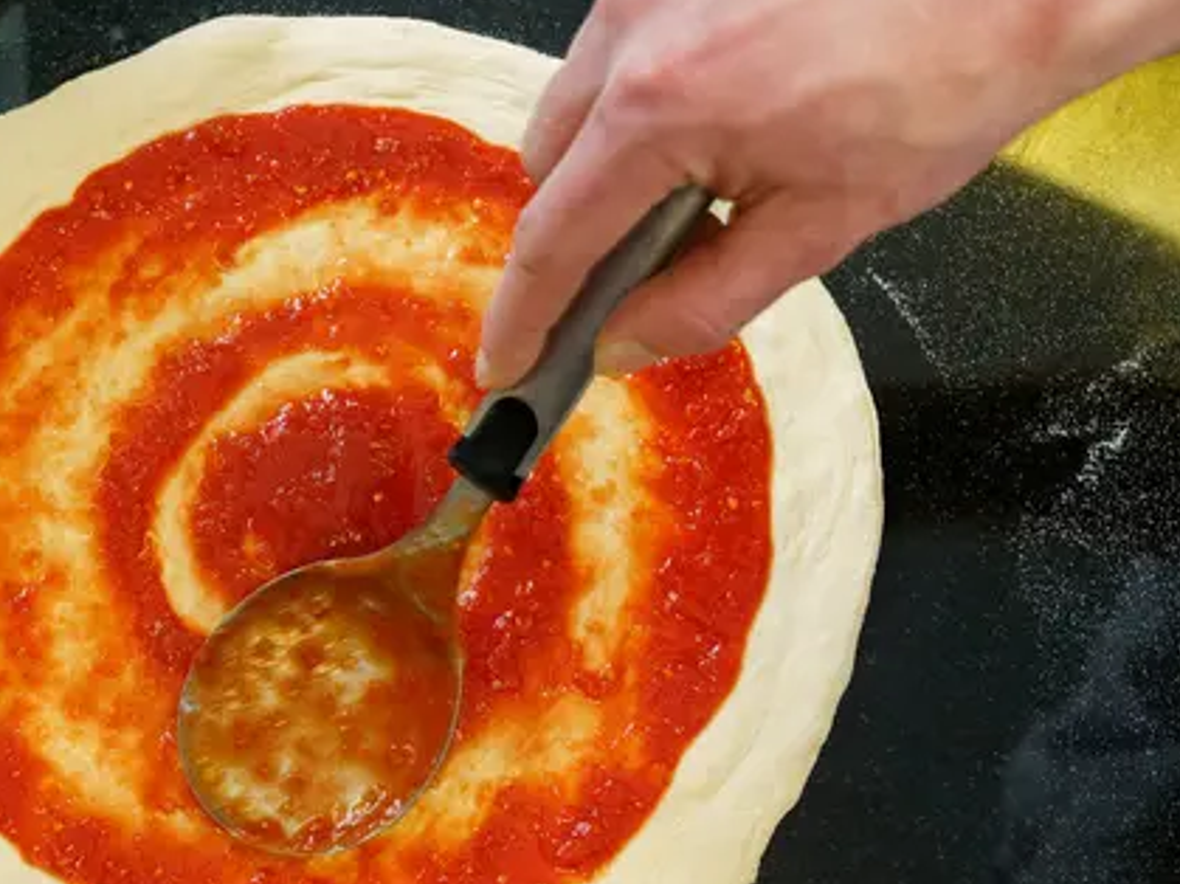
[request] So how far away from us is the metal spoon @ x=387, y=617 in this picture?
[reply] Roughly 618 millimetres
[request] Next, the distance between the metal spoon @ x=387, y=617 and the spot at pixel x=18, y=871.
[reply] Roughly 121 millimetres
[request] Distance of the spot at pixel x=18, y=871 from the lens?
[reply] Roughly 625 millimetres
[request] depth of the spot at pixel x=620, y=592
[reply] Roughly 641 millimetres
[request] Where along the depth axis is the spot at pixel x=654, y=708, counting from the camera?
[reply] Roughly 634 millimetres
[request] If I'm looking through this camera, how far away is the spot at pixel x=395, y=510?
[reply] Roughly 640 millimetres
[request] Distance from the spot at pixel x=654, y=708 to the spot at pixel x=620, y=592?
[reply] Roughly 33 millimetres
